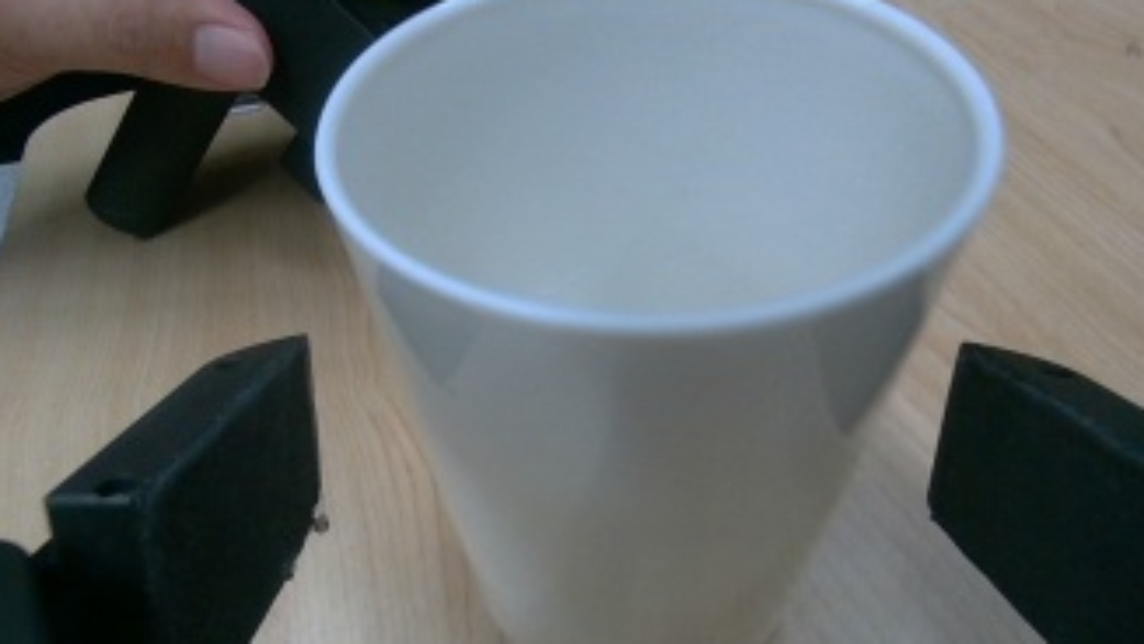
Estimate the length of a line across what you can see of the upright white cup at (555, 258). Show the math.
Physical size ≈ 7.1 cm
Edge pixels: (316, 140), (868, 412)
Apparent size = √((868 − 316)² + (412 − 140)²) = 615 px
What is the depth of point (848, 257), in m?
0.115
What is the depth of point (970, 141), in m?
0.086
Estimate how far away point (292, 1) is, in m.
0.170
